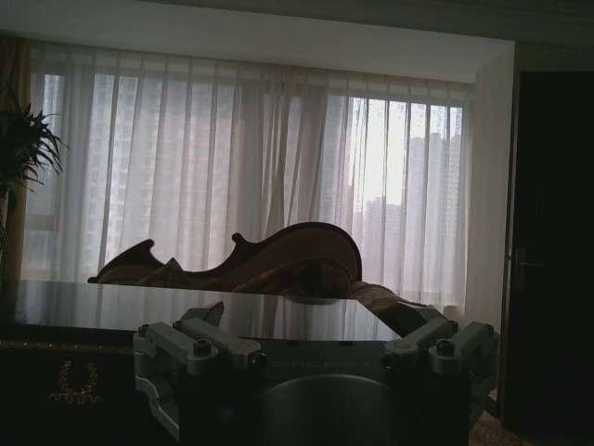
The difference in camera distance, the surface at <406, 264> minus the surface at <576, 267>, is 3.3 ft.
